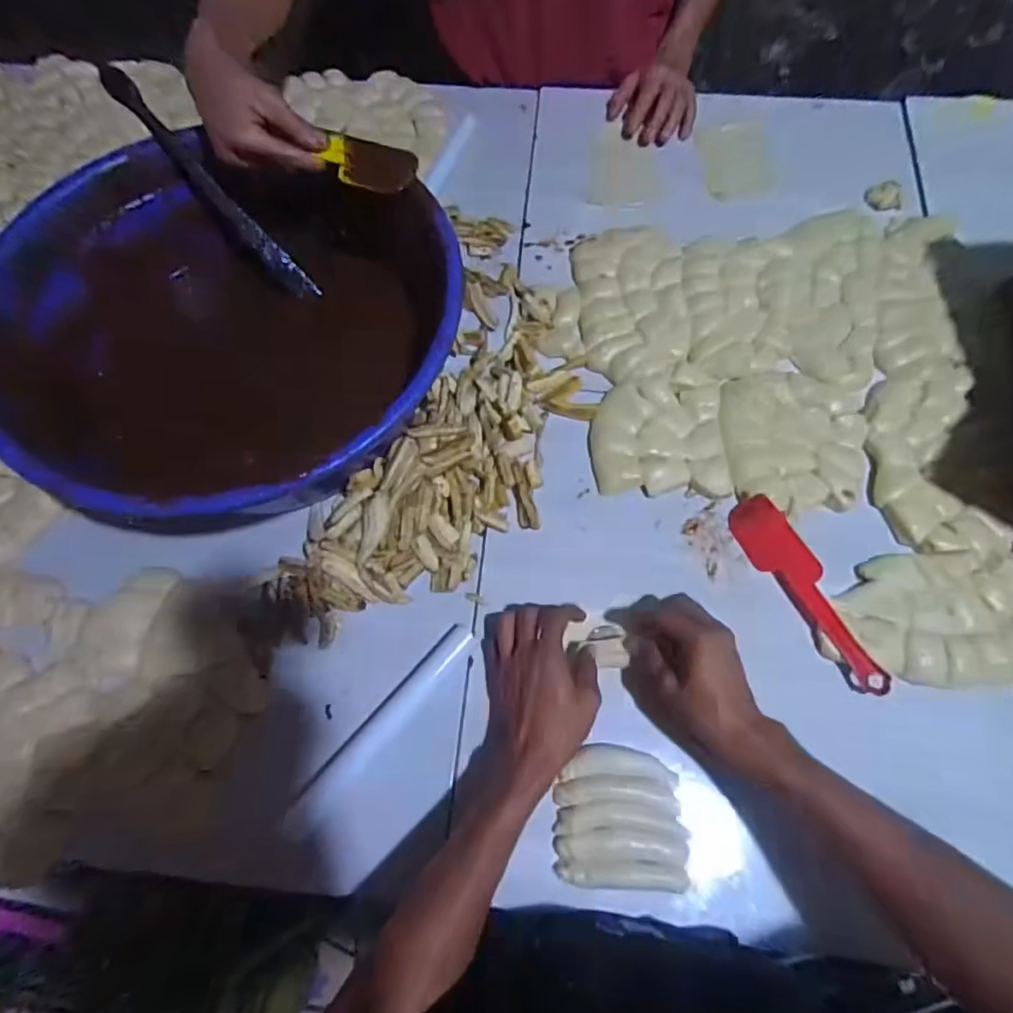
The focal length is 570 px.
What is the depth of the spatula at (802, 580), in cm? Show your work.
Endpoints: (739, 499), (885, 694)
True size ≈ 22.7 cm
Size in pixels = √((885 − 739)² + (694 − 499)²) = 244 px
Distance from the camera = focal length × true size ÷ size in pixels = 570 × 22.7 ÷ 244 = 53.0 cm
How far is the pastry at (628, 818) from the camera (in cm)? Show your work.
Endpoints: (552, 828), (686, 830)
True size ≈ 10.9 cm
Size in pixels = √((686 − 552)² + (830 − 828)²) = 134 px
Distance from the camera = focal length × true size ÷ size in pixels = 570 × 10.9 ÷ 134 = 46.4 cm
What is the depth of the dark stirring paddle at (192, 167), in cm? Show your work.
Endpoints: (96, 64), (306, 297)
True size ≈ 32.8 cm
Size in pixels = √((306 − 96)² + (297 − 64)²) = 314 px
Distance from the camera = focal length × true size ÷ size in pixels = 570 × 32.8 ÷ 314 = 59.5 cm
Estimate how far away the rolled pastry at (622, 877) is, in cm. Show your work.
Endpoints: (555, 872), (689, 879)
True size ≈ 10.7 cm
Size in pixels = √((689 − 555)² + (879 − 872)²) = 134 px
Distance from the camera = focal length × true size ÷ size in pixels = 570 × 10.7 ÷ 134 = 45.5 cm
